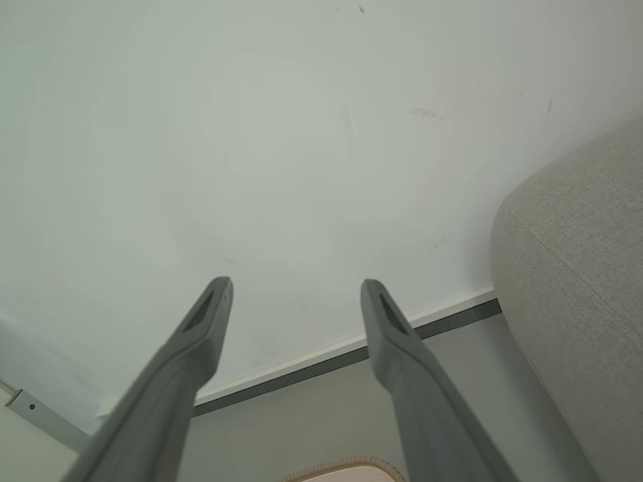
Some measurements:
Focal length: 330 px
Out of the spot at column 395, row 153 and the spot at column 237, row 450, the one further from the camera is the spot at column 237, row 450.
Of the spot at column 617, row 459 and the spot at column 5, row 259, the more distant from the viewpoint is the spot at column 5, row 259.
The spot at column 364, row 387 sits 67.7 cm from the camera.
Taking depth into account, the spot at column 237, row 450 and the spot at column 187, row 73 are 74.8 cm apart.
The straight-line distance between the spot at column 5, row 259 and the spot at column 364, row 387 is 79.3 cm.
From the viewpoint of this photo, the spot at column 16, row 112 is 48.7 cm away.
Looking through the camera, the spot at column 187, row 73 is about 46.5 cm away.
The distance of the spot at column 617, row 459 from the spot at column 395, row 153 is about 42.6 cm.
